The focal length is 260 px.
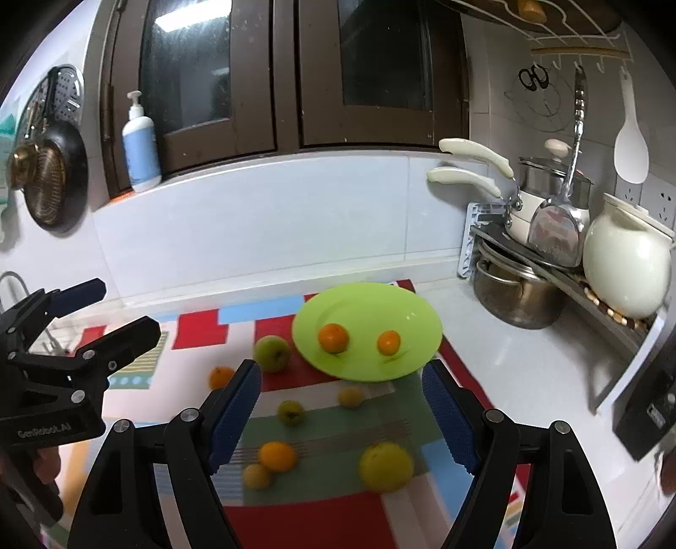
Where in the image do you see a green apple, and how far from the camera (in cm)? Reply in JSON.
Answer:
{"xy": [272, 352], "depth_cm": 30.9}

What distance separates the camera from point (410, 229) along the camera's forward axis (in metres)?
0.465

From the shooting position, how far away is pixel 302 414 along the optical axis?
25.8cm

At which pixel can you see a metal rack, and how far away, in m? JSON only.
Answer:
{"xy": [549, 270], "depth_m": 0.284}

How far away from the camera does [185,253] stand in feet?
1.284

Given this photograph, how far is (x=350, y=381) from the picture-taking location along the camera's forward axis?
0.314 m

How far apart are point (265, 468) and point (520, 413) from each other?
300 millimetres

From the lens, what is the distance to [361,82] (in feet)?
1.191

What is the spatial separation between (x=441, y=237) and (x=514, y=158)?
0.247 m

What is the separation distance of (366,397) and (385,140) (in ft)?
1.429

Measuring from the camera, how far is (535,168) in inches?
11.44

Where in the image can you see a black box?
(651, 405)

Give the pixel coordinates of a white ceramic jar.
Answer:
[625,270]

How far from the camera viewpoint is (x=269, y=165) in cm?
35.5

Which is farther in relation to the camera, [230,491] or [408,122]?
[408,122]

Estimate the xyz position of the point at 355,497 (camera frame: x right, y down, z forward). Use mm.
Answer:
(12, 195, 187)

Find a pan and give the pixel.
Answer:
[55,186]

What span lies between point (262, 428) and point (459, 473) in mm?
220

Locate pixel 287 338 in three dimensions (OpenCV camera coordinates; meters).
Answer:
(-0.083, 0.075, 0.386)

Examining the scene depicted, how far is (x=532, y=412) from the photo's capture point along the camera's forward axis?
236mm

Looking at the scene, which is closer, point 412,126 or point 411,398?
point 411,398

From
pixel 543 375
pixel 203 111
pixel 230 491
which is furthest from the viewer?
pixel 203 111

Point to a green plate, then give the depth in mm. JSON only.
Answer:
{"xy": [367, 304], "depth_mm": 437}
